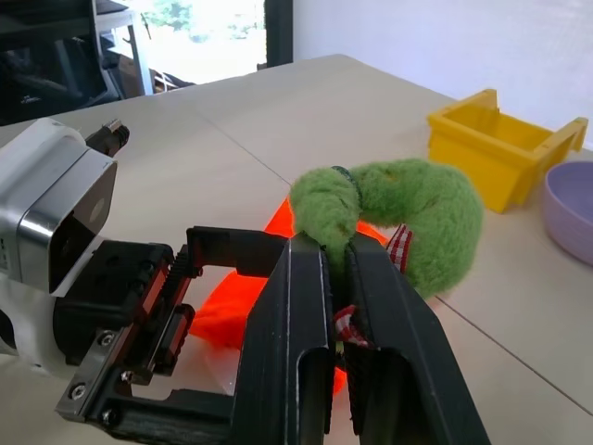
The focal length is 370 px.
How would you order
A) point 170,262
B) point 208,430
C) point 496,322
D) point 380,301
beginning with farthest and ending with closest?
point 496,322 → point 170,262 → point 208,430 → point 380,301

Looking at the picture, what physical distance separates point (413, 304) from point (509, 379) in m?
0.243

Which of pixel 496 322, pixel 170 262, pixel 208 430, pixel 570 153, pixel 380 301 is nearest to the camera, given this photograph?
pixel 380 301

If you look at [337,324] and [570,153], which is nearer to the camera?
[337,324]

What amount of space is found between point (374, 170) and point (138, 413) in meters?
0.107

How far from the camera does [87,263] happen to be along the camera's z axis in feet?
0.487

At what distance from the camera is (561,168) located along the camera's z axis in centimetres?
40.2

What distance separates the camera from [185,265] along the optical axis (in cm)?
18.2

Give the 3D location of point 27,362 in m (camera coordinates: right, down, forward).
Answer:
(-0.102, 0.054, 0.139)

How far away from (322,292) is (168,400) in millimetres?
82

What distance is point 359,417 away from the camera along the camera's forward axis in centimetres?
6.8

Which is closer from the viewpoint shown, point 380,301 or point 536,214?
point 380,301

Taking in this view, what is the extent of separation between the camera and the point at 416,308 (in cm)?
6.6

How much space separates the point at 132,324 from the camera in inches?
5.46

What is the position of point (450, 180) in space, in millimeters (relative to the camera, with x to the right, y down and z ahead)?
(45, -12, 104)

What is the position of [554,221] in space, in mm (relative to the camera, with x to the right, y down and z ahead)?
(244, -1, 338)

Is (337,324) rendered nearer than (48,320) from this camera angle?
Yes

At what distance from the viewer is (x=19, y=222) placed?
0.104 metres

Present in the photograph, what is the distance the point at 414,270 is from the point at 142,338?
112 mm

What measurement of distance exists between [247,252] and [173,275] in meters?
0.037

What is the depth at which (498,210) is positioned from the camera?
39.3 centimetres

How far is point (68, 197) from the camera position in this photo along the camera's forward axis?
0.374 ft

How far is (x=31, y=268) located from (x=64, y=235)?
0.015 m
